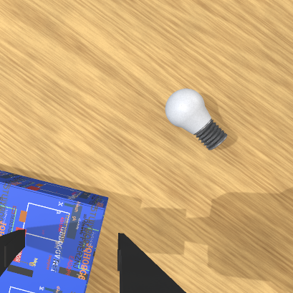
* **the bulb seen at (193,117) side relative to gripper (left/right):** right
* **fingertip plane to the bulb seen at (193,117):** 0.009 m
